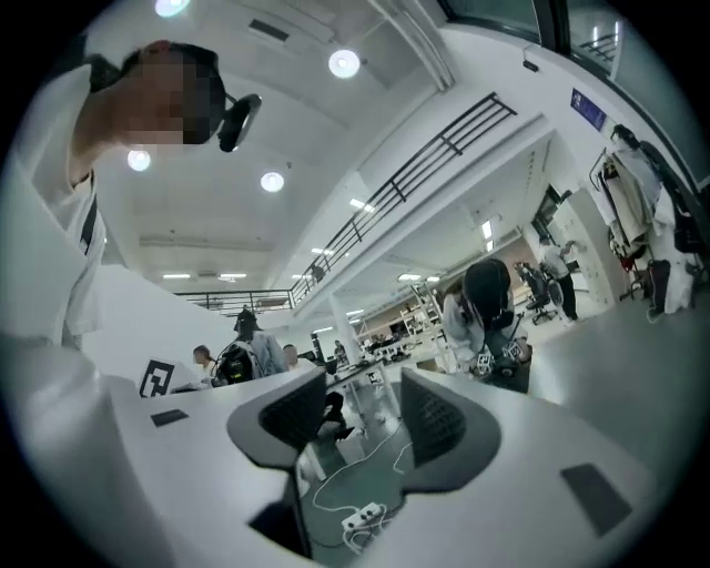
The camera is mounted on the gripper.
Q: Depth comparison between pixel (389, 153) and pixel (328, 423): which is farther?
A: pixel (389, 153)
Q: Is it the case that pixel (342, 439) is closer to the camera than pixel (351, 168)?
A: yes
Q: Using depth, how far is pixel (351, 168) from pixel (341, 421) (m)?
A: approximately 5.2 m
Q: Depth check: which is nearer the camera, pixel (408, 190) or pixel (341, 421)?
A: pixel (341, 421)
Q: Guess how far pixel (369, 159) is from the lens. (in m)
A: approximately 3.5 m
Q: Determine the distance from pixel (342, 439) to pixel (369, 159). (in m)
A: approximately 5.1 m
